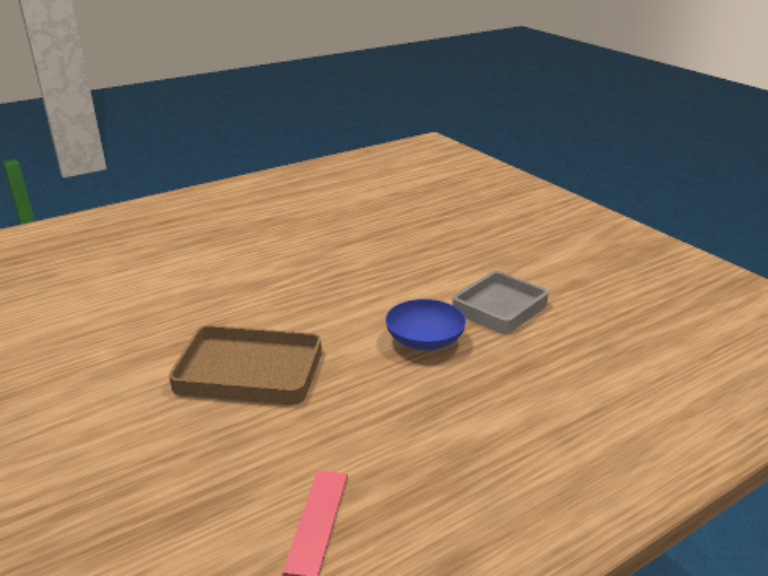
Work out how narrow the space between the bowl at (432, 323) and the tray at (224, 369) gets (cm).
7.2
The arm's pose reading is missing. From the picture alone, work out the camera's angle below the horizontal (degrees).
29
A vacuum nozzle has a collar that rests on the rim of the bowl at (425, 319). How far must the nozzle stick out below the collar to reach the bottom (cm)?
2.4
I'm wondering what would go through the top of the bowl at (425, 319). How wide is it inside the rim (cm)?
8.5
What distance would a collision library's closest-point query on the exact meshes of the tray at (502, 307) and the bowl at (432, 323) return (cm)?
2.5
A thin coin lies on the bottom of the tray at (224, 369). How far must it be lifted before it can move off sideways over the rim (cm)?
1.5
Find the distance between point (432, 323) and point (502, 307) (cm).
9.3
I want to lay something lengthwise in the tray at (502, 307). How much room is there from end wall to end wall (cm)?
8.3
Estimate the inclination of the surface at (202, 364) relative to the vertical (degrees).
90
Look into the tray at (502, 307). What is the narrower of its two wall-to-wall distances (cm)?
7.0
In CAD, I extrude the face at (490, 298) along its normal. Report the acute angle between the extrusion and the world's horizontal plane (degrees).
89
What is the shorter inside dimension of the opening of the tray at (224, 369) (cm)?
9.7
